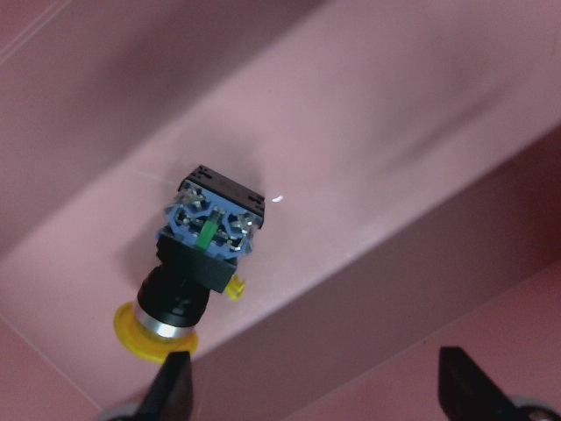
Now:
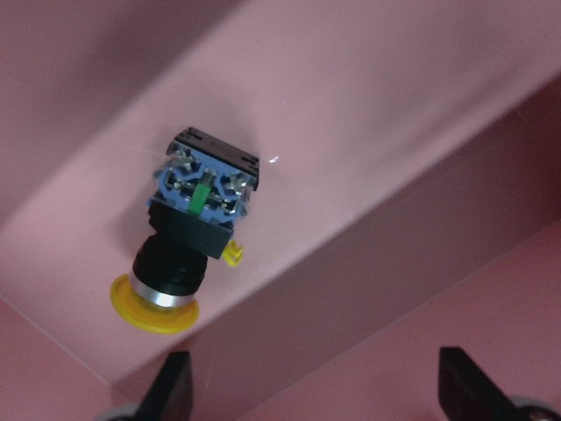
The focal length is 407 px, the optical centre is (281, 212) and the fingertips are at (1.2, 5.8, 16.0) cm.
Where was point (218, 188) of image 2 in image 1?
[225, 225]
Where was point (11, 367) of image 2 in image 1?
[6, 386]
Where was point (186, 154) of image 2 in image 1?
[196, 193]
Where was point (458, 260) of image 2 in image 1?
[454, 299]
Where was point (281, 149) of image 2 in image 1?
[286, 188]
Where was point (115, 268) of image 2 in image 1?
[120, 296]
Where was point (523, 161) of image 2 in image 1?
[518, 206]
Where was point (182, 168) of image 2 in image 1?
[192, 206]
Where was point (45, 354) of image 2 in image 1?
[40, 375]
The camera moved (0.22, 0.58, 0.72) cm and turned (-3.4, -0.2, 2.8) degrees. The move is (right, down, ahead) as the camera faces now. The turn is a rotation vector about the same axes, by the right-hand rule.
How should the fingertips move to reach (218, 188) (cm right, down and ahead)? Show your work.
Match in image 1: (225, 225)
Lens distortion: small
Corrected for the turn = (225, 225) rotated by (3.4, 0.2, -2.8) degrees = (227, 204)
Disparity in y = 204 - 188 = 16 px
Pixels from centre = 204 - 212 = -8 px
Depth = (focal length * move down - pixels from centre * move ahead) / disparity = (407 * 0.58 - (-8) * 0.72) / 16 = (236.06 - (-5.76)) / 16 = 241.82 / 16 = 15.1 cm
Right of the camera = (x - centre x) * depth / focal length = (218 - 281) * 15.1 / 407 = -2.3 cm
Down from the camera = (y - centre y) * depth / focal length = (188 - 212) * 15.1 / 407 = -0.9 cm
From the fingertips = (right, down, depth) - fingertips = (-2.3, -0.9, 15.1) - (1.2, 5.8, 16.0) = (-3.5, -6.7, -0.9) cm
Between the fingers? no
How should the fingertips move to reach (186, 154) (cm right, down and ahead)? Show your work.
Match in image 1: (196, 193)
Lens distortion: small
Corrected for the turn = (196, 193) rotated by (3.4, 0.2, -2.8) degrees = (196, 173)
Disparity in y = 173 - 154 = 19 px
Pixels from centre = 173 - 212 = -39 px
Depth = (focal length * move down - pixels from centre * move ahead) / disparity = (407 * 0.58 - (-39) * 0.72) / 19 = (236.06 - (-28.08)) / 19 = 264.14 / 19 = 13.9 cm
Right of the camera = (x - centre x) * depth / focal length = (186 - 281) * 13.9 / 407 = -3.2 cm
Down from the camera = (y - centre y) * depth / focal length = (154 - 212) * 13.9 / 407 = -2.0 cm
From the fingertips = (right, down, depth) - fingertips = (-3.2, -2.0, 13.9) - (1.2, 5.8, 16.0) = (-4.4, -7.8, -2.1) cm
Between the fingers? no
